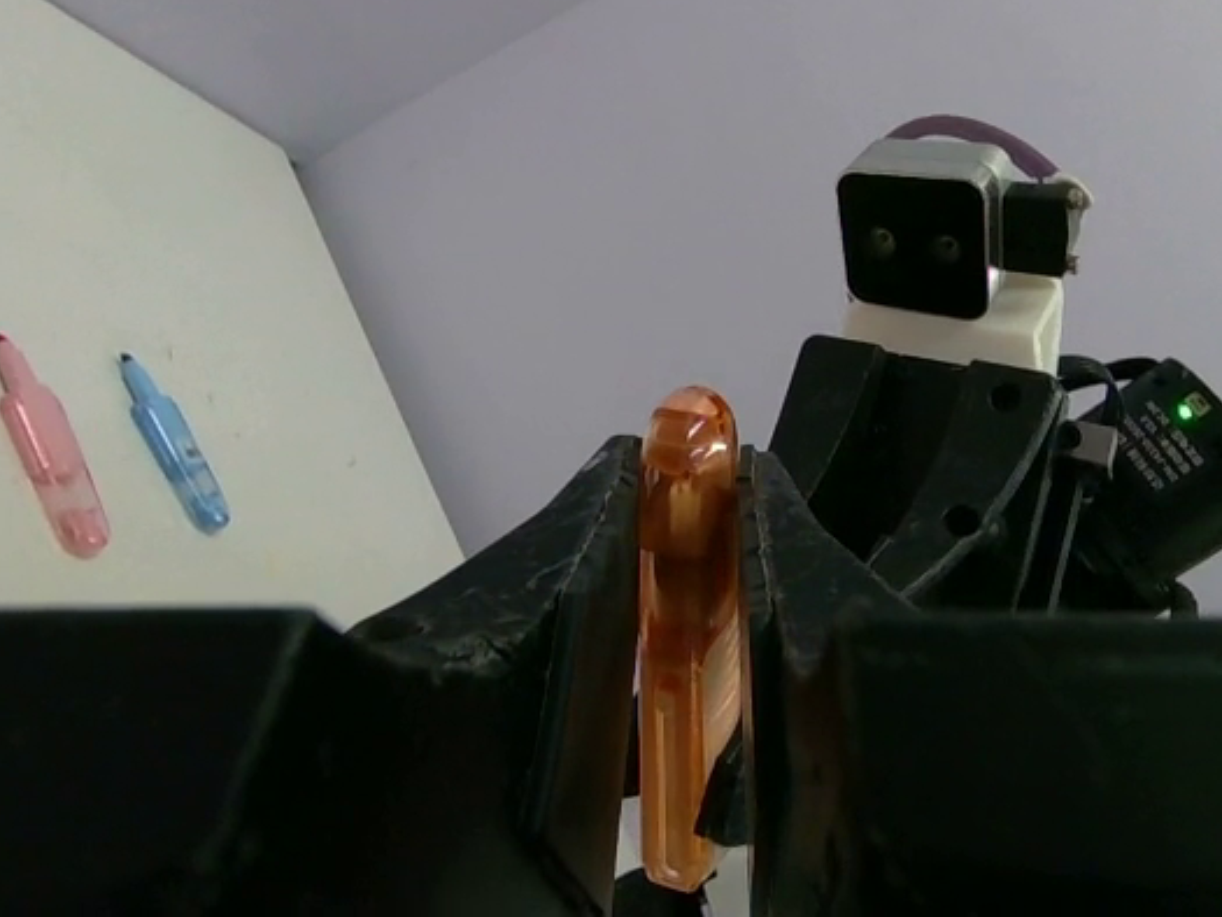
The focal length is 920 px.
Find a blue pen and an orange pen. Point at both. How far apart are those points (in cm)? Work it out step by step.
Blue pen: at (164, 429), depth ≈ 50.5 cm
Orange pen: at (687, 487), depth ≈ 12.7 cm
Difference in the image plane ≈ 30.9 cm
Depth difference = 50.5 - 12.7 = 37.8 cm
Straight-line distance = sqrt(difference in the image plane^2 + depth difference^2) = sqrt(30.9^2 + 37.8^2) = 48.8 cm
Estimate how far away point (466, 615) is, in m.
0.080
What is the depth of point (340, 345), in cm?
79.8
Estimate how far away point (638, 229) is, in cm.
88.4
